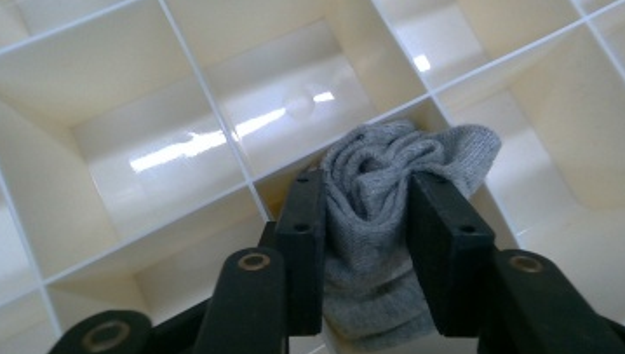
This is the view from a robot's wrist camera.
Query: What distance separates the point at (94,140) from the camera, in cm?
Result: 15.1 cm
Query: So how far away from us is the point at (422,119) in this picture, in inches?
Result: 4.5 in
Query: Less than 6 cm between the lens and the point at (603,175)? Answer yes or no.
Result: no
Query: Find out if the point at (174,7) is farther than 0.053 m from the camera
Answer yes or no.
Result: yes
